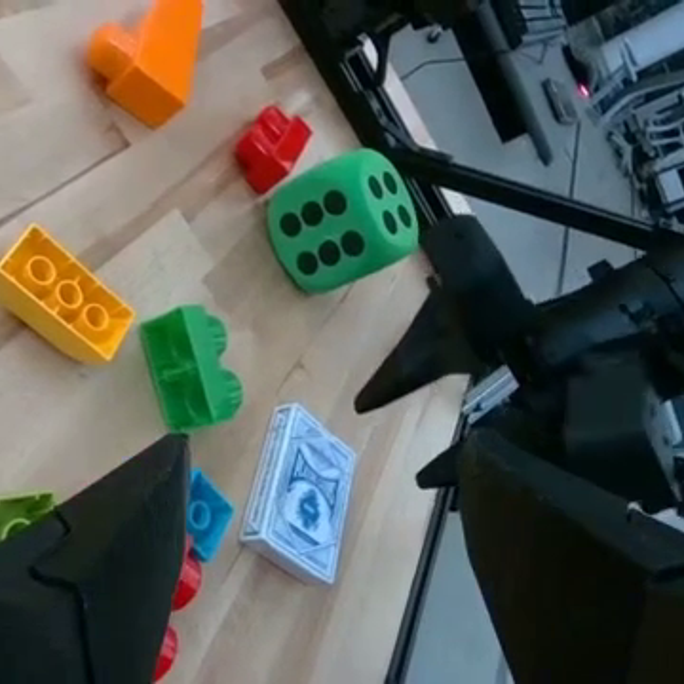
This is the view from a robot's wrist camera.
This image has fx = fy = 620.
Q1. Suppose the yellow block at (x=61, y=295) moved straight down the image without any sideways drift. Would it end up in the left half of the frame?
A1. yes

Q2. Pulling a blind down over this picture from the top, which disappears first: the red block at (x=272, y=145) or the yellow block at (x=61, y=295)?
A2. the red block

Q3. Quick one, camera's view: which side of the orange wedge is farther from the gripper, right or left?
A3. left

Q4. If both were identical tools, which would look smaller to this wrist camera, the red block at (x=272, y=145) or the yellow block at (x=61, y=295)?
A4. the red block

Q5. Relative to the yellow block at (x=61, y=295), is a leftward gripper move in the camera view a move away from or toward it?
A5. toward

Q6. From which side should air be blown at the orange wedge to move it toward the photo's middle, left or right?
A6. left

